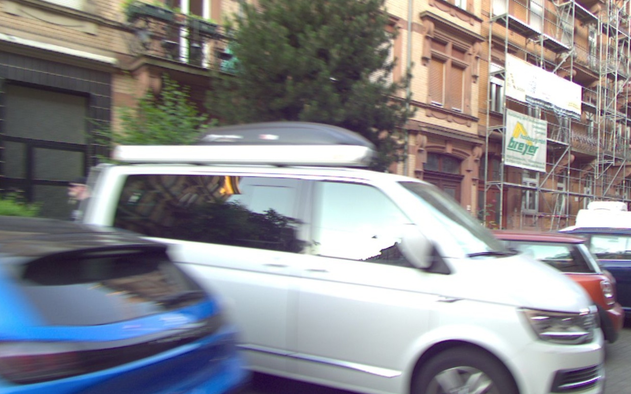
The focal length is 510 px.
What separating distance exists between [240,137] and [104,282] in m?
2.49

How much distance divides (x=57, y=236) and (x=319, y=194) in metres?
1.86

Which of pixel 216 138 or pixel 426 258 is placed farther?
pixel 216 138

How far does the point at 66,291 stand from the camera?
2.33 metres

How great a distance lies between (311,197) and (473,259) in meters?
1.37

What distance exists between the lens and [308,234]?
398 cm

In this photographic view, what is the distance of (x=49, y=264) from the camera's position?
247 centimetres

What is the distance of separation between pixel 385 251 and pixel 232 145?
5.32ft

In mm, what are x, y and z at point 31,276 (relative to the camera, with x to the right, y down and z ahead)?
(-1231, 340, 2360)

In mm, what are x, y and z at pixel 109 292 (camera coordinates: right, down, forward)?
(-984, 448, 2552)

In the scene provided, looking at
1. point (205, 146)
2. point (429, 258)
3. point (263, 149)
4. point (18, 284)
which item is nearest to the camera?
point (18, 284)

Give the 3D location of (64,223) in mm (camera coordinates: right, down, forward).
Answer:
(-1357, 147, 2941)

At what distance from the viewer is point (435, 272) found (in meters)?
3.48

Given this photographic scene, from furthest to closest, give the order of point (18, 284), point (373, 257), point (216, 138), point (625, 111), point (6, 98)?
point (625, 111)
point (6, 98)
point (216, 138)
point (373, 257)
point (18, 284)

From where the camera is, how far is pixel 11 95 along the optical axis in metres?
10.6

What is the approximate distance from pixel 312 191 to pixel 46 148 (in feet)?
28.8

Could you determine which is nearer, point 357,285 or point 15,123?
point 357,285

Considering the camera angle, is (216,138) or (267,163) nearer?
(267,163)

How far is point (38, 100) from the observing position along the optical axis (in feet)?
35.7

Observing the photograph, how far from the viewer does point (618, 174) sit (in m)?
23.6

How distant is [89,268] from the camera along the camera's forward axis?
2.51 metres

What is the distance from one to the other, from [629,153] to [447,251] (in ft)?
87.1

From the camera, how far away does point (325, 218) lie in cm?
405
